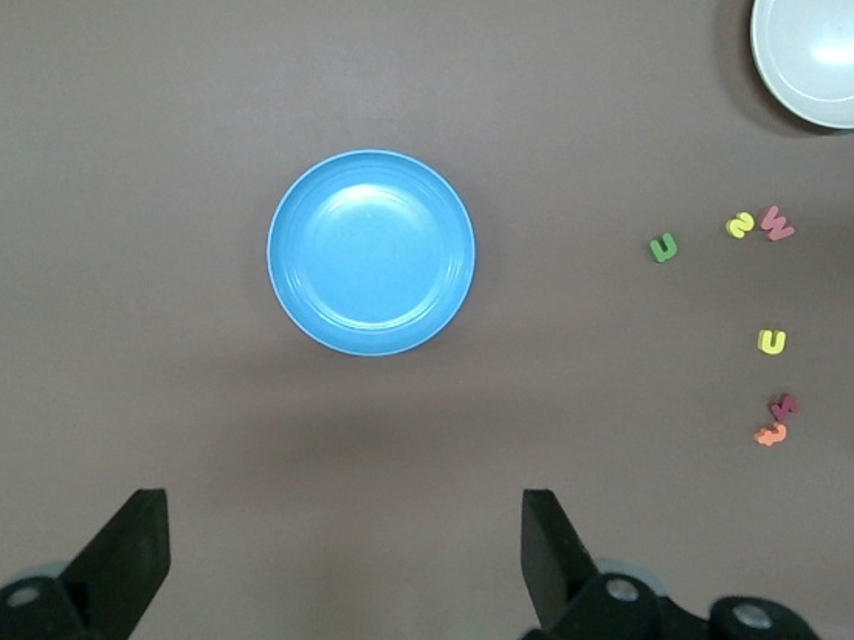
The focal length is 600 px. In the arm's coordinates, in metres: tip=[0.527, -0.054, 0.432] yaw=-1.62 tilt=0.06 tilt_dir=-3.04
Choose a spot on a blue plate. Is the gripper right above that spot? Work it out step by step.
Blue plate: at (371, 251)
Going straight down, the gripper lands at: (370, 273)
Gap right in the picture ≈ 0.001 m
Gap up in the picture ≈ 0.021 m
Picture right, in the arm's axes = (cos(yaw), sin(yaw)) = (cos(-1.62), sin(-1.62)) = (-0.049, -0.999)
Picture up, in the arm's axes = (-sin(yaw), cos(yaw)) = (0.999, -0.049)
Move = gap right × picture right + gap up × picture up = 0.001 × (-0.049, -0.999) + 0.021 × (0.999, -0.049) = (0.021, -0.002) m
Goal = tip + move = (0.527, -0.054) + (0.021, -0.002) = (0.548, -0.056) m
Distance to move = √(0.021² + (-0.002)²) = 0.021 m
Lined up (within 0.02 m)? 0.021 ≥ 0.02, so no
